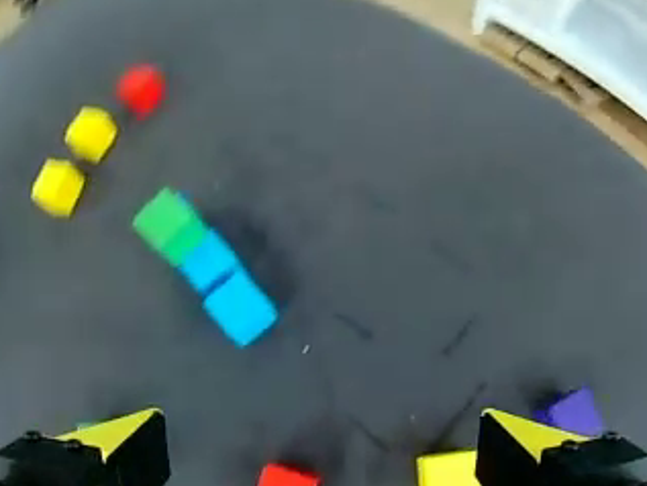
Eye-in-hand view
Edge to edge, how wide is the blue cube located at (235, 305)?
~37 mm
